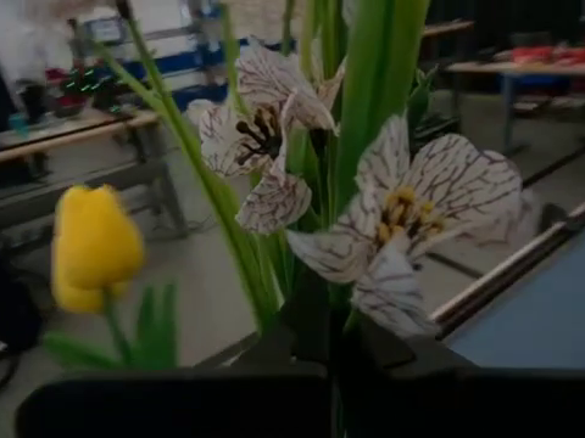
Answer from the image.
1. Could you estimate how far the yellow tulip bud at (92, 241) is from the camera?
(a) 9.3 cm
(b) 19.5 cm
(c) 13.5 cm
(b)
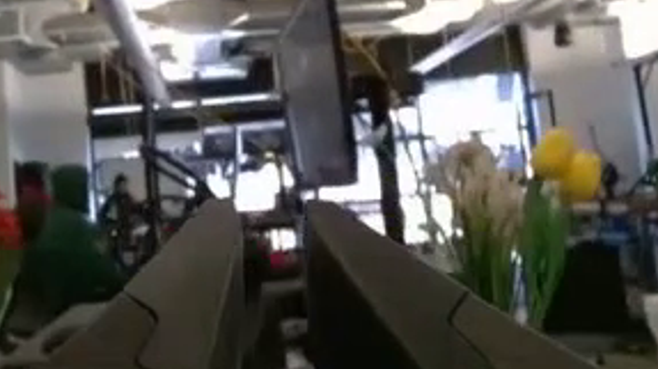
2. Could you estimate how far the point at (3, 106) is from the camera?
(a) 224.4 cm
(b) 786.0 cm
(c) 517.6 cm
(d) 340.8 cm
(c)
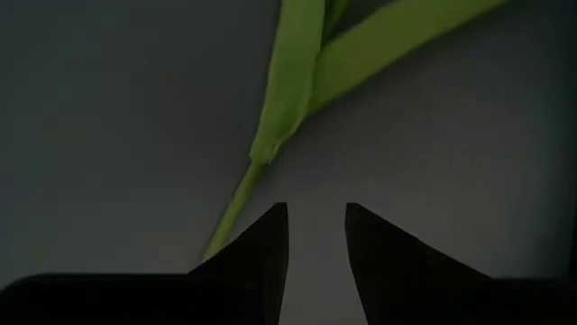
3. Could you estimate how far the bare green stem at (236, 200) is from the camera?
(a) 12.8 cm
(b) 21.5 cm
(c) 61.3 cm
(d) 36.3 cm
(a)
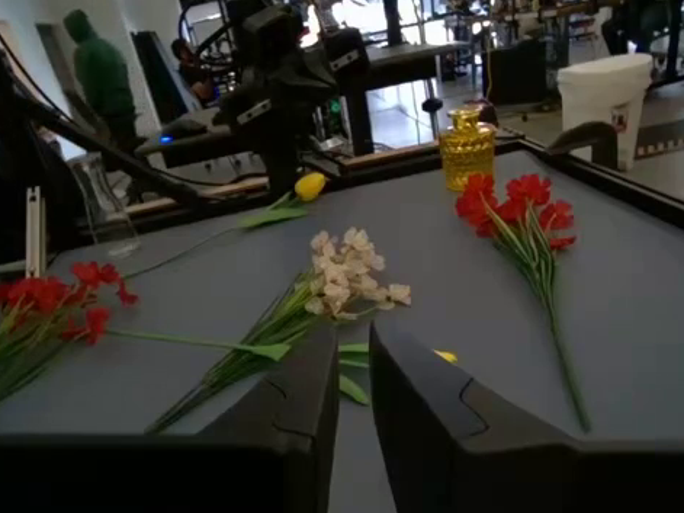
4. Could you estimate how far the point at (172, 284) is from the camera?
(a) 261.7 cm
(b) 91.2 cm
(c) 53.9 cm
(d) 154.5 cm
(c)
